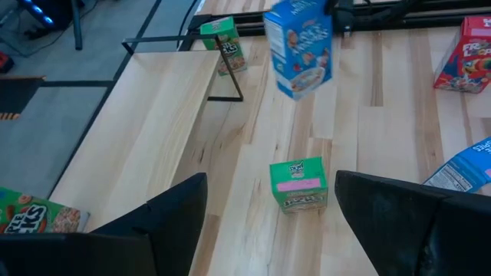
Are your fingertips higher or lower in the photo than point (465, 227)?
The fingertips are higher in the photo.

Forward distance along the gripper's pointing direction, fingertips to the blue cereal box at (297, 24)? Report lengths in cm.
About 21.3 centimeters along the axis.

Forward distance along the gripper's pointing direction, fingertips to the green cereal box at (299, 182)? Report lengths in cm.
About 18.7 centimeters along the axis.

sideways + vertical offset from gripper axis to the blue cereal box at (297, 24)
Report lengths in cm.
You'd move 4.6 centimeters right and 8.4 centimeters up.

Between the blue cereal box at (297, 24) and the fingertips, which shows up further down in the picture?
The fingertips are further down in the picture.

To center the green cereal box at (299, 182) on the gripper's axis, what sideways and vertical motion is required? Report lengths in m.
Go 0.056 meters right and 0.106 meters down.

